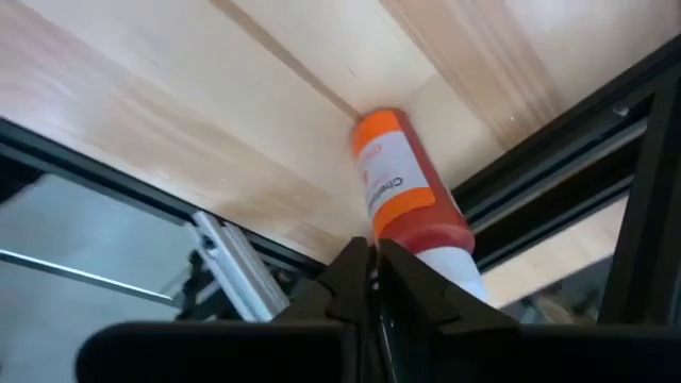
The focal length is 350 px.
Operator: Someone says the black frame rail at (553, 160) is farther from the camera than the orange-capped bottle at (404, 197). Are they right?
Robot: yes
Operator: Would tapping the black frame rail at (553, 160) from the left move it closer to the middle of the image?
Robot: no
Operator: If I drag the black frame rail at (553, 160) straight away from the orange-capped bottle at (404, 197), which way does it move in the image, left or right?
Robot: right
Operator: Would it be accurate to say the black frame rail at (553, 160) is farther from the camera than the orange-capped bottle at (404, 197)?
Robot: yes
